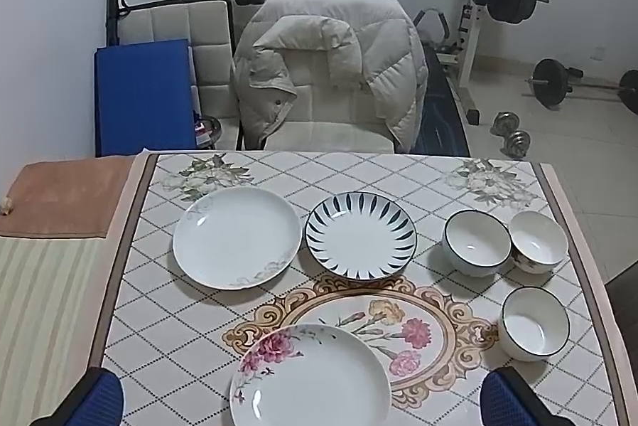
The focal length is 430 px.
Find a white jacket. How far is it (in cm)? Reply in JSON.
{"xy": [333, 72], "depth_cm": 120.5}
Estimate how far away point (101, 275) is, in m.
0.653
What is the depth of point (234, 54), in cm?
122.4
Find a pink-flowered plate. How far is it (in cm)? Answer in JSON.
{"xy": [312, 399], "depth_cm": 53.2}
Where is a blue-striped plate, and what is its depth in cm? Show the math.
Location: (361, 235)
Edges: (307, 219), (414, 254)
Apparent span = sqrt((414 - 307)^2 + (254 - 219)^2) = 113 px
Physical span: about 18.2 cm
Depth = focal length * physical span / apparent span = 430 * 18.2 / 113 = 69.3 cm
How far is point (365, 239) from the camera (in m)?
0.692
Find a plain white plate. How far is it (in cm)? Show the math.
Location: (237, 237)
Edges: (171, 249), (302, 227)
Apparent span = sqrt((302 - 171)^2 + (249 - 227)^2) = 133 px
Physical span: about 21.5 cm
Depth = focal length * physical span / apparent span = 430 * 21.5 / 133 = 69.5 cm
